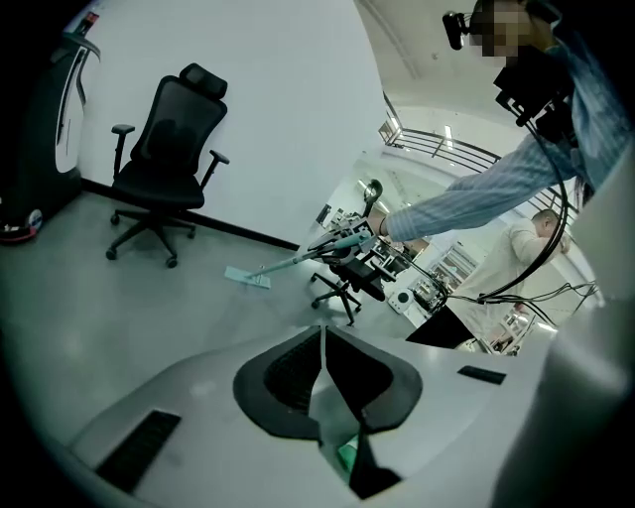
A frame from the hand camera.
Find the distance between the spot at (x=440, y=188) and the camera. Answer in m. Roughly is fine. 2.38 m or so.
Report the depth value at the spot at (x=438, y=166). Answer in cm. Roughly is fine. It's roughly 221 cm from the lens.
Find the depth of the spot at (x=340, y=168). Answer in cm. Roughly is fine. Around 152 cm.
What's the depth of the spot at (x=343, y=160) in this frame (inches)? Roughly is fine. The spot at (x=343, y=160) sits about 58 in away.
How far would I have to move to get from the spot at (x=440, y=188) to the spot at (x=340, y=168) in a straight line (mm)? Looks like 2346 mm.
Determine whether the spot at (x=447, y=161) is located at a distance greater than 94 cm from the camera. yes
